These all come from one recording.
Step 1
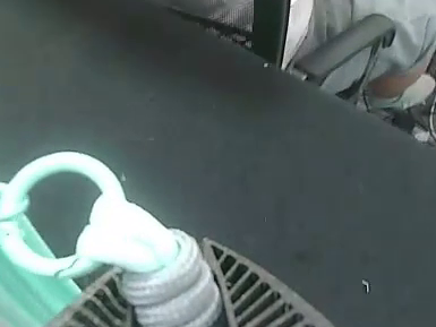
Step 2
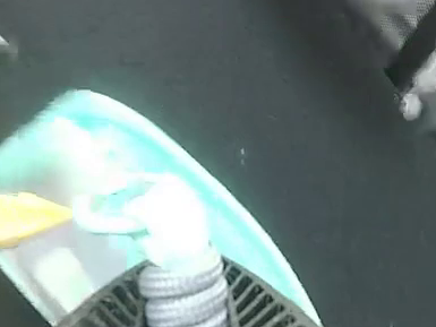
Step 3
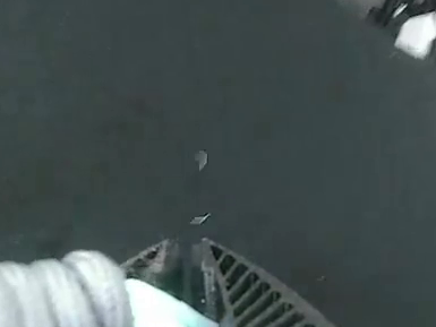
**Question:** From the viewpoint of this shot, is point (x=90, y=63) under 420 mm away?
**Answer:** Yes.

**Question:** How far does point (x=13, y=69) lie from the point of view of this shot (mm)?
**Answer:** Approximately 275 mm.

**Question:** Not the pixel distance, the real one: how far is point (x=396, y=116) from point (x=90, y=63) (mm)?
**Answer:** Approximately 201 mm.

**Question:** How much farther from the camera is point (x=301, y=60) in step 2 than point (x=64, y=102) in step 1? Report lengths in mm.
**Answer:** 86 mm.

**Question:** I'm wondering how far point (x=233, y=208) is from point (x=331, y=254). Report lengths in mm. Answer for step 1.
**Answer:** Approximately 77 mm.

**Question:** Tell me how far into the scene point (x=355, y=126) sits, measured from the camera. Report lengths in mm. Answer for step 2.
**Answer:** Approximately 487 mm.

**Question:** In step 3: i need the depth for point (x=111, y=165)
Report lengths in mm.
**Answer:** Approximately 274 mm.

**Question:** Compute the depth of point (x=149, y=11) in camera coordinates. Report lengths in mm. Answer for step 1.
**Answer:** Approximately 515 mm.

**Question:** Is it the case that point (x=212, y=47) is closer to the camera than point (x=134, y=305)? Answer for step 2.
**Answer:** No.

